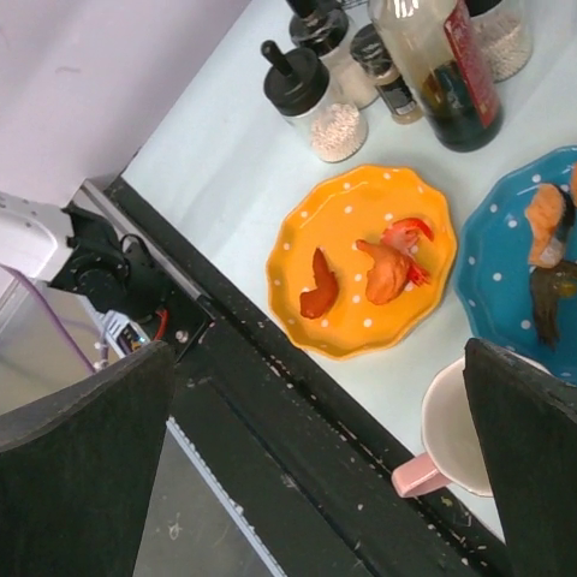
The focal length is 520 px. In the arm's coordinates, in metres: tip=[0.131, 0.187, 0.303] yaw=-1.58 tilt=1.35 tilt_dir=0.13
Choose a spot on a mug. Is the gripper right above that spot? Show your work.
Mug: at (452, 463)
Spot straight below the gripper: (520, 456)
Offset right in the image ≈ -0.021 m
Offset up in the image ≈ -0.012 m
Image right, in the arm's axes = (cos(yaw), sin(yaw)) = (cos(-1.58), sin(-1.58)) = (-0.009, -1.000)
Image up, in the arm's axes = (-sin(yaw), cos(yaw)) = (1.000, -0.009)
Move = offset right × image right + offset up × image up = -0.021 × (-0.009, -1.000) + (-0.012) × (1.000, -0.009) = (-0.012, 0.021) m
Target = tip + move = (0.131, 0.187) + (-0.012, 0.021) = (0.119, 0.208) m
Length of the move = √((-0.012)² + 0.021²) = 0.024 m
Lined up (within 0.02 m)? 0.024 ≥ 0.02, so no
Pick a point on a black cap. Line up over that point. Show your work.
Black cap: at (296, 81)
Spot straight below the gripper: (520, 456)
Offset right in the image ≈ -0.130 m
Offset up in the image ≈ 0.334 m
Image right, in the arm's axes = (cos(yaw), sin(yaw)) = (cos(-1.58), sin(-1.58)) = (-0.009, -1.000)
Image up, in the arm's axes = (-sin(yaw), cos(yaw)) = (1.000, -0.009)
Move = offset right × image right + offset up × image up = -0.130 × (-0.009, -1.000) + 0.334 × (1.000, -0.009) = (0.335, 0.127) m
Target = tip + move = (0.131, 0.187) + (0.335, 0.127) = (0.466, 0.314) m
Length of the move = √(0.335² + 0.127²) = 0.358 m
Lined up already (within 0.02 m)? 0.358 ≥ 0.02, so no
